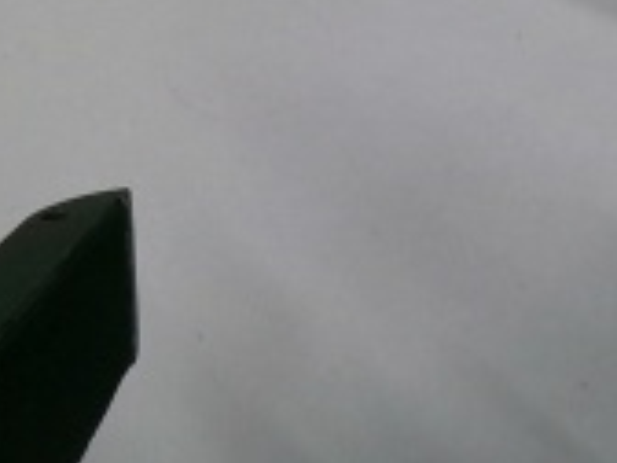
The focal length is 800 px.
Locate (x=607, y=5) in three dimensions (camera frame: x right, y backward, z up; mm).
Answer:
(69, -177, 52)

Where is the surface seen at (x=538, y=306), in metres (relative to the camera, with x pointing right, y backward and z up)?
(0.040, -0.137, -0.013)

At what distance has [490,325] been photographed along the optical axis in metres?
0.136

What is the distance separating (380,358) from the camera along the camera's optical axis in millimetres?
136

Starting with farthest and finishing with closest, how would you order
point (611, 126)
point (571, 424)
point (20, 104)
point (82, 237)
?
point (20, 104) > point (611, 126) > point (571, 424) > point (82, 237)

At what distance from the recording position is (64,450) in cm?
7.7

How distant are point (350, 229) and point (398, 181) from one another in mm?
14

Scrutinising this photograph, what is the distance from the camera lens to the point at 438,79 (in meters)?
0.170

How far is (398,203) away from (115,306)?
3.04 inches

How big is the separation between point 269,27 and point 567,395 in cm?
10.7

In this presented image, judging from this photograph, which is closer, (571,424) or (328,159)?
(571,424)

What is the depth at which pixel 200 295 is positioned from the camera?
0.147 m

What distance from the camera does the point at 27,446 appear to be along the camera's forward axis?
70 mm

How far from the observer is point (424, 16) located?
0.596 feet

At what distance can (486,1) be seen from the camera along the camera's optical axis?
182 mm

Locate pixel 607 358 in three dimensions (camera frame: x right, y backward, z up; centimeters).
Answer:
(4.9, -13.0, -2.1)

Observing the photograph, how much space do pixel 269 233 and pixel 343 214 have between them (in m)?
0.014

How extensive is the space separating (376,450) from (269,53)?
94 millimetres

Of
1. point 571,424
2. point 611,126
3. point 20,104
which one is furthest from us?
point 20,104

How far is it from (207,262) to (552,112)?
2.99 inches

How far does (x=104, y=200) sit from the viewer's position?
0.088 m

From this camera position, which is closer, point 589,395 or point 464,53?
point 589,395

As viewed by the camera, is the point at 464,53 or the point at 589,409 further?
the point at 464,53
